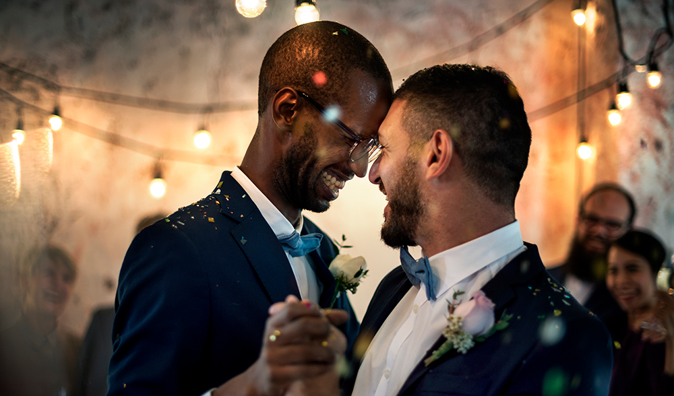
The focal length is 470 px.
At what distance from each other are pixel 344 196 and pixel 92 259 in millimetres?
2014

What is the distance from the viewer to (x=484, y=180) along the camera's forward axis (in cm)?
151

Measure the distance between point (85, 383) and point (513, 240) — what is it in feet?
10.7

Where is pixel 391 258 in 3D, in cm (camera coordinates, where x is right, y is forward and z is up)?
(46, 399, -51)

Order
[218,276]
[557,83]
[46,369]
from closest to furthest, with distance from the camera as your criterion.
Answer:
[218,276]
[46,369]
[557,83]

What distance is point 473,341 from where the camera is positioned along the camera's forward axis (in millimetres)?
1265

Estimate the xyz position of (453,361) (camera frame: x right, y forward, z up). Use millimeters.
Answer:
(313, 1274, -442)

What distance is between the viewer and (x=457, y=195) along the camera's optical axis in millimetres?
1504

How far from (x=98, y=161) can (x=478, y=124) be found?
3056mm

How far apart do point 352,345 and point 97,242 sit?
2.51 metres

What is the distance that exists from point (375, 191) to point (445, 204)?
257cm

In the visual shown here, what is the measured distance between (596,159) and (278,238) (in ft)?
11.2

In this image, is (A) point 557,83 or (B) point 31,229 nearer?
(B) point 31,229

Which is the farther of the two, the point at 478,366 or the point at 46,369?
the point at 46,369

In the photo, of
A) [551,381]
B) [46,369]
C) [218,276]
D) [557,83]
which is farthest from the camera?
[557,83]

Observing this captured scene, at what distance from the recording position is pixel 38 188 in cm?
335

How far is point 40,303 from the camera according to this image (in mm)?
3324

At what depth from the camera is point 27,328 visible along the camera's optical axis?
3271 mm

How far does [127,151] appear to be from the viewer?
3.65 m

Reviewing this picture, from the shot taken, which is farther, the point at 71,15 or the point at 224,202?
the point at 71,15

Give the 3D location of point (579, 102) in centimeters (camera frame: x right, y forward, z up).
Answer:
(212, 412, 84)

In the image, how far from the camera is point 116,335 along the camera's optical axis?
1.38 metres

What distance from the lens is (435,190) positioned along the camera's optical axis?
1.53 metres
